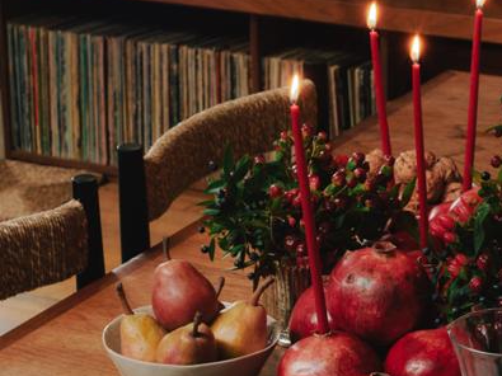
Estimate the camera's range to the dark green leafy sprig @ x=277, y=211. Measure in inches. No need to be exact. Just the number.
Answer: 65
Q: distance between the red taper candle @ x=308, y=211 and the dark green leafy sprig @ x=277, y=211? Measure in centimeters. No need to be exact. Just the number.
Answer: 9
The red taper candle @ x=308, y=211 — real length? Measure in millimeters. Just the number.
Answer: 205
